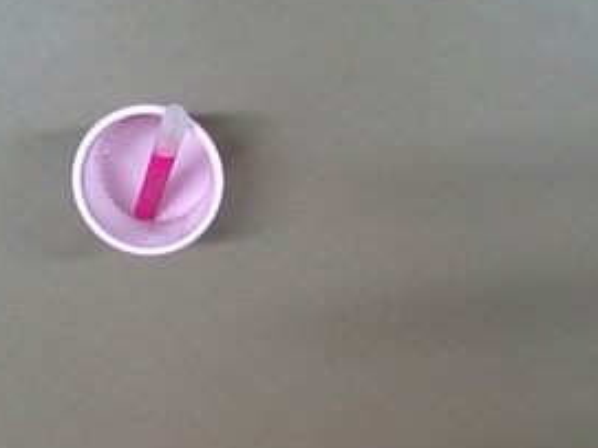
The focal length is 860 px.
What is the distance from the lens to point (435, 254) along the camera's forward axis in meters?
0.636

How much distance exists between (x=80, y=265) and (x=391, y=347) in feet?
0.782

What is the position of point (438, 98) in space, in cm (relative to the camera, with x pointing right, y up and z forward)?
(9.7, 8.8, 62.0)

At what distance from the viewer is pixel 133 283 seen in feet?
2.029

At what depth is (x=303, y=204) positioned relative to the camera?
622mm

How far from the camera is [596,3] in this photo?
62.1 centimetres

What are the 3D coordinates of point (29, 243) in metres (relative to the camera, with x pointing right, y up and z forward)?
(-0.194, -0.015, 0.607)

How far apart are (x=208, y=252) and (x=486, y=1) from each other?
10.33 inches

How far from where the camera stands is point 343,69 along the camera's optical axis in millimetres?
611

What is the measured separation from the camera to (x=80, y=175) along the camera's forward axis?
1.693ft

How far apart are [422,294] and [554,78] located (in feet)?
0.591

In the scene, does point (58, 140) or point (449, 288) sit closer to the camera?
point (58, 140)

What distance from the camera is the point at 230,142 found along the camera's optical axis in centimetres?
61.1

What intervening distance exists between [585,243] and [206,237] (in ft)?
0.924

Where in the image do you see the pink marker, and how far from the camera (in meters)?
(151, 175), 0.563 meters

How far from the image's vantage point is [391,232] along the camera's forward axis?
631 mm
